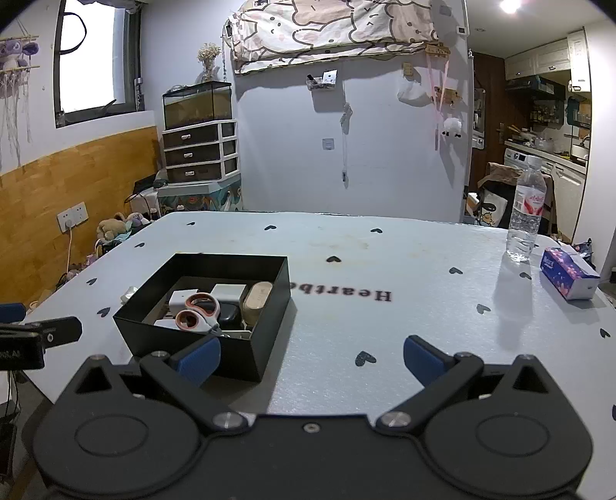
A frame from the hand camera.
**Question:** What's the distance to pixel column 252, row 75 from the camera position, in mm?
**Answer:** Somewhere near 1161 mm.

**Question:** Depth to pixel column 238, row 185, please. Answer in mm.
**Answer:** Close to 1442 mm.

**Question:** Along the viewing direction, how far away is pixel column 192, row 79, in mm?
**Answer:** The depth is 1200 mm.

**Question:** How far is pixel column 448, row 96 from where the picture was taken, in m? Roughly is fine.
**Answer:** About 1.00 m from the camera.

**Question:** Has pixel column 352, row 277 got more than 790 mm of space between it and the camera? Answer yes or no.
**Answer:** No

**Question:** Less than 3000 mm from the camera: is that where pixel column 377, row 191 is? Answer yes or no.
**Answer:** Yes

